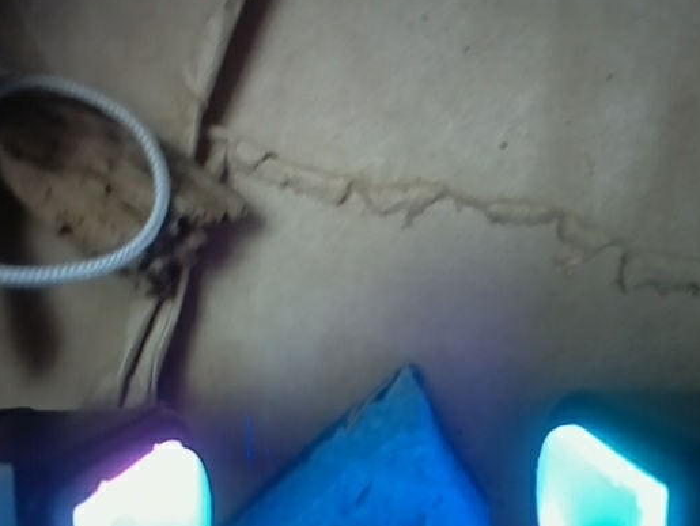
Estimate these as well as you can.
In this image, the depth of the spot at (163, 375) is roughly nine centimetres.
Measured from the camera, the spot at (492, 185) is eight centimetres away.
In this image, the depth of the spot at (276, 108) is roughly eight centimetres.
The spot at (197, 411) appears at a camera distance of nine centimetres.
The camera sees the spot at (470, 146) at a depth of eight centimetres.
From the lens, the spot at (291, 415) is about eight centimetres away.
